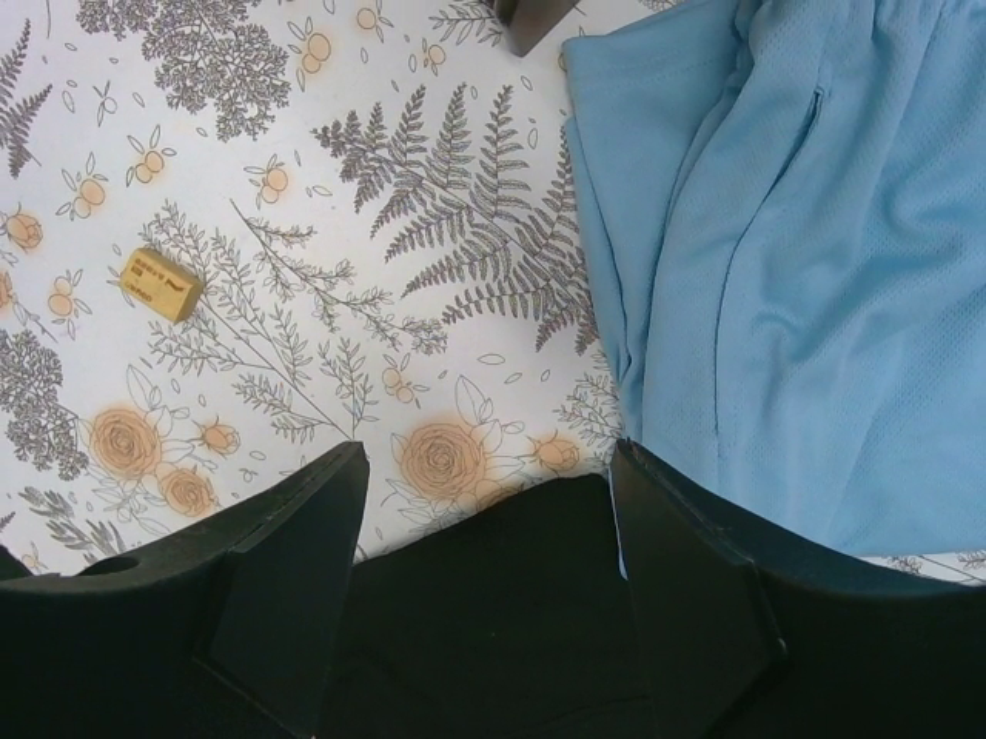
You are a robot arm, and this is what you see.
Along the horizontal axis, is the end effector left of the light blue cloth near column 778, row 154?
Yes.
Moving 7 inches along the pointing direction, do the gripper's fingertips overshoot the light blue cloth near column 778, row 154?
Yes.
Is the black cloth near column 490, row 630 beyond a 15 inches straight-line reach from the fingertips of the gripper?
No.
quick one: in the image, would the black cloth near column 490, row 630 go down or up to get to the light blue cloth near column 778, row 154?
Up.
